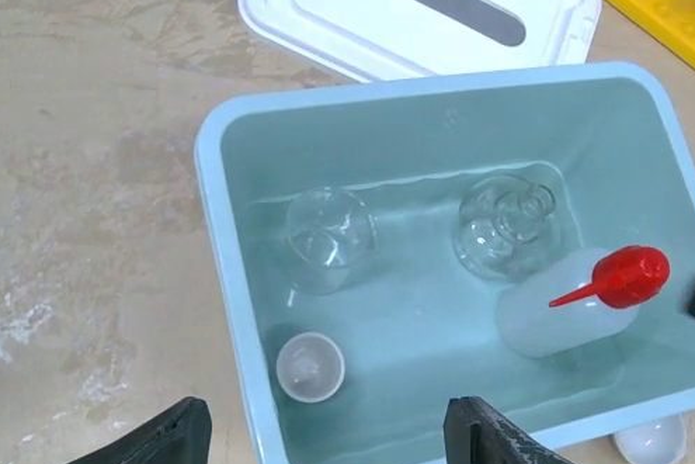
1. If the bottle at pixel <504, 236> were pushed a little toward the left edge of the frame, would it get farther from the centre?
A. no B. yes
A
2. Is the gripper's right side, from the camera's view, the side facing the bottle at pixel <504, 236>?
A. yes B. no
A
